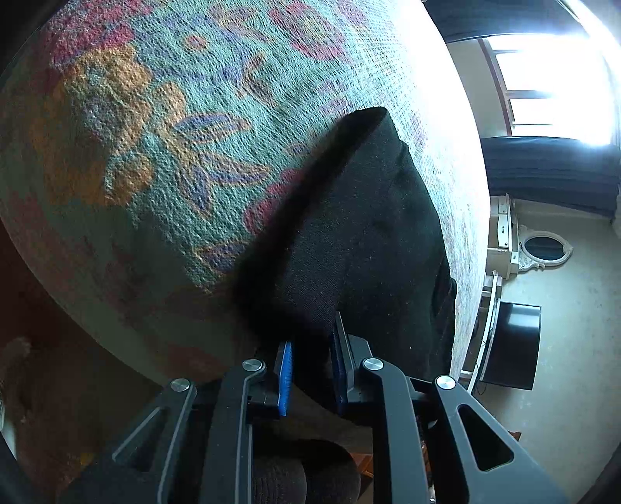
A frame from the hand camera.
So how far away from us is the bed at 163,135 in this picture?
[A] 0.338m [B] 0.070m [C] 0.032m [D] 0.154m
B
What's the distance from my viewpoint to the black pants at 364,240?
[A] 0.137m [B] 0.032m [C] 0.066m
A
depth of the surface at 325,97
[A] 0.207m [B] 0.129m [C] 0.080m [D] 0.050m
B
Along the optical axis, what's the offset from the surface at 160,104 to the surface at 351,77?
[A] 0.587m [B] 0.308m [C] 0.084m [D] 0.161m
C
